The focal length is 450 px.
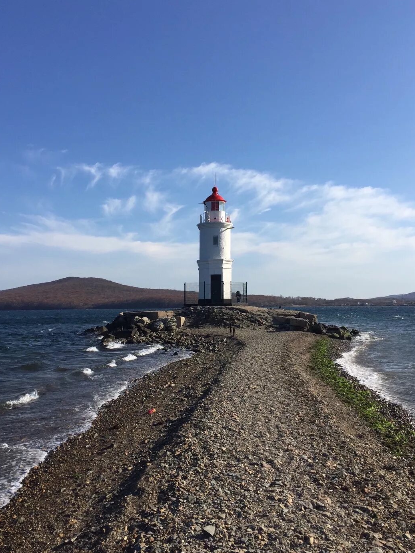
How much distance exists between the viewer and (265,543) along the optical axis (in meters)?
5.06

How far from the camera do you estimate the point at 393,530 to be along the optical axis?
5678 millimetres

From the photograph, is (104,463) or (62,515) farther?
(104,463)

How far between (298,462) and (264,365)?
31.4 feet

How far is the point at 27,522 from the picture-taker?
6456mm

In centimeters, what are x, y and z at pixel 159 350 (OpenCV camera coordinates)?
(-270, 419, 2542)

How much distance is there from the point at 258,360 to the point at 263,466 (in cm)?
1112

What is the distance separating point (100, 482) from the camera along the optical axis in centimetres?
751

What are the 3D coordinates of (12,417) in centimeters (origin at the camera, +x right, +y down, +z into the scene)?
(-516, 374, 1204)

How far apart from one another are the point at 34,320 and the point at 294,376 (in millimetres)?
69739

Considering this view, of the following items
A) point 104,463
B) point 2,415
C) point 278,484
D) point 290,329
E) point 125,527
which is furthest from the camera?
point 290,329

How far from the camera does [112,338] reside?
3092 centimetres

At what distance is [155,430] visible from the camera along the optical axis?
32.9ft

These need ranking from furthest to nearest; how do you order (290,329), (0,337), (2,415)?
1. (0,337)
2. (290,329)
3. (2,415)

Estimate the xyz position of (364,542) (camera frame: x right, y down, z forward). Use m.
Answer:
(1.81, 3.05, 5.26)

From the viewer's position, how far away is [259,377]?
14751mm

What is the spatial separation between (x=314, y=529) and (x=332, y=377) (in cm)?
1167

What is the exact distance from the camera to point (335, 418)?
10.6 metres

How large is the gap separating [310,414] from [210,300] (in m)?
26.6

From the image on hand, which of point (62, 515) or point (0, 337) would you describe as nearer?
point (62, 515)

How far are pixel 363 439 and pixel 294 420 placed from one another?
4.78 feet

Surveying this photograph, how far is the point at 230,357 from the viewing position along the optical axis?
64.5ft

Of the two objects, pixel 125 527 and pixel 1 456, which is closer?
pixel 125 527
